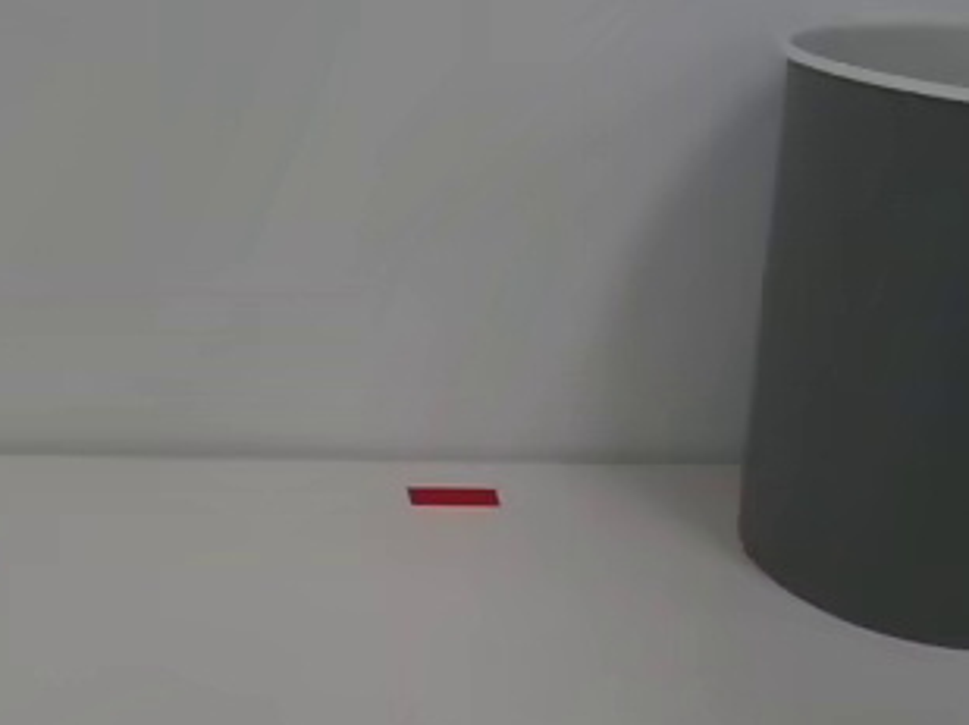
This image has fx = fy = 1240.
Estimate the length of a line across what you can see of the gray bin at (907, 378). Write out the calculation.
Physical size ≈ 28.5 cm
Opposite edges: (901, 26), (901, 635)
Size in the image = 635 − 26 = 609 px
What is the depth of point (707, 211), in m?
0.616
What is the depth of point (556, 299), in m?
0.633
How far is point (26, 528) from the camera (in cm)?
58.2
